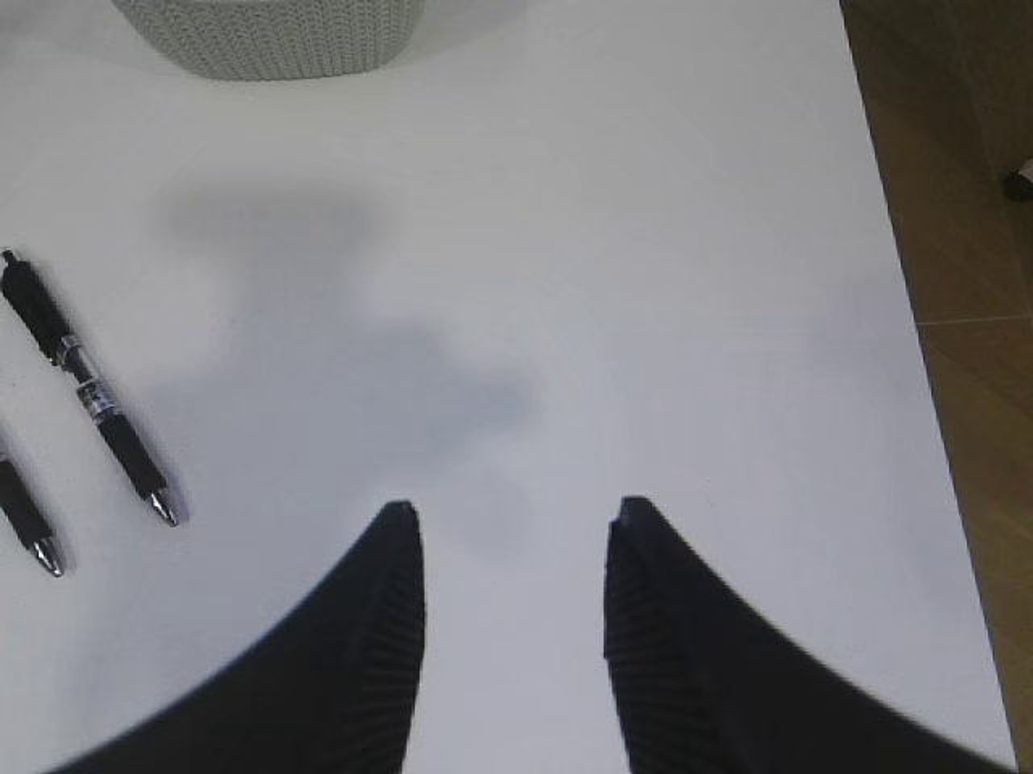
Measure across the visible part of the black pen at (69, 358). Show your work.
Actual span ≈ 13.8 cm
Edge pixels: (7, 265), (178, 519)
Span in pixels = sqrt((178 - 7)^2 + (519 - 265)^2) = 306 px
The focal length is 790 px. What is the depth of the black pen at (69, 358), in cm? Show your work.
Distance = focal length * actual span / span in pixels = 790 * 13.8 / 306 = 35.6 cm
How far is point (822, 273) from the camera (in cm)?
40.1
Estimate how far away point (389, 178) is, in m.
0.392
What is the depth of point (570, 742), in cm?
33.5
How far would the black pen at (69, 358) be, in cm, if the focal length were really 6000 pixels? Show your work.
Distance = focal length * actual span / span in pixels = 6000 * 13.8 / 306 = 270.6 cm
